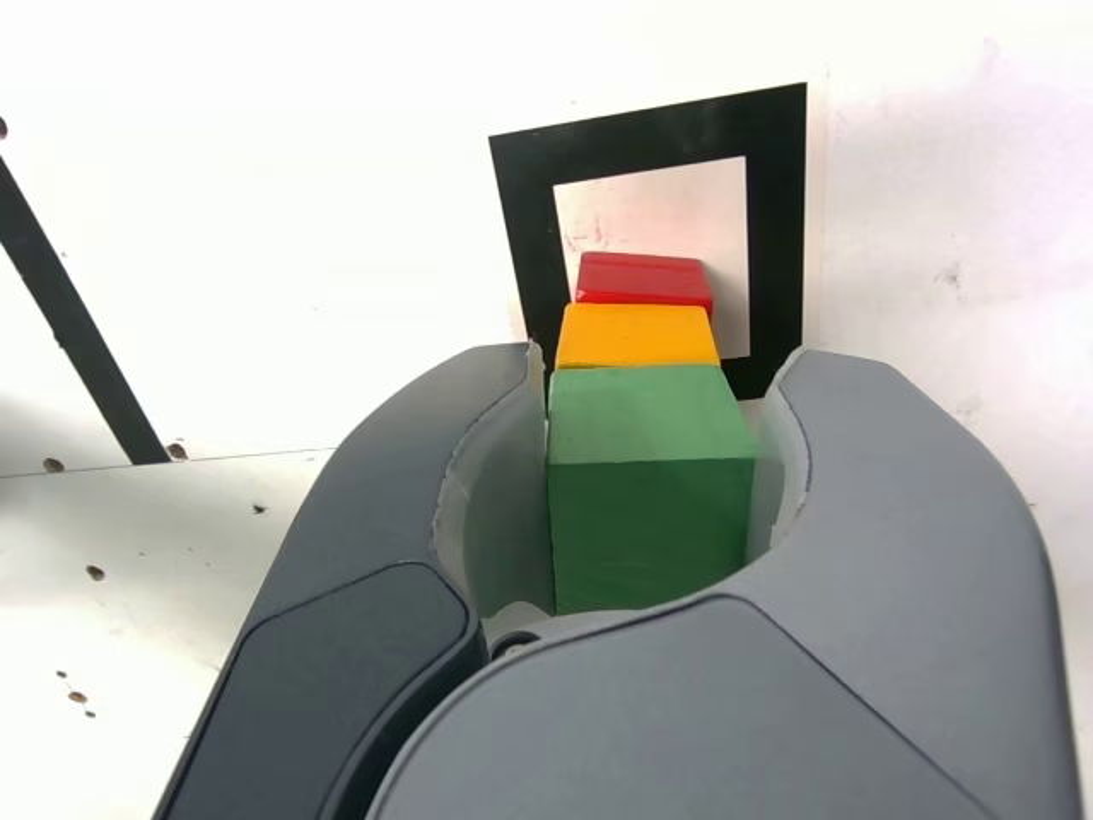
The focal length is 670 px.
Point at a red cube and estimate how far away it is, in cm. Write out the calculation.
Pixel: (612, 277)
Opposite edges: (579, 274), (708, 288)
Span in the image = sqrt((708 - 579)^2 + (288 - 274)^2) = 130 px
Real span: about 4.0 cm
Depth = focal length * real span / span in the image = 670 * 4.0 / 130 = 20.6 cm
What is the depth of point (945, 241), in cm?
21.5
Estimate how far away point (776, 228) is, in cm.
21.8
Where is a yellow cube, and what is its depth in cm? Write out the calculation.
Pixel: (602, 333)
Opposite edges: (561, 335), (711, 335)
Span in the image = 711 - 561 = 150 px
Real span: about 3.9 cm
Depth = focal length * real span / span in the image = 670 * 3.9 / 150 = 17.4 cm
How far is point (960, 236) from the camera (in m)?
0.213
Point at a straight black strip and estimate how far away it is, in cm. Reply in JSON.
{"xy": [24, 240], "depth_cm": 24.6}
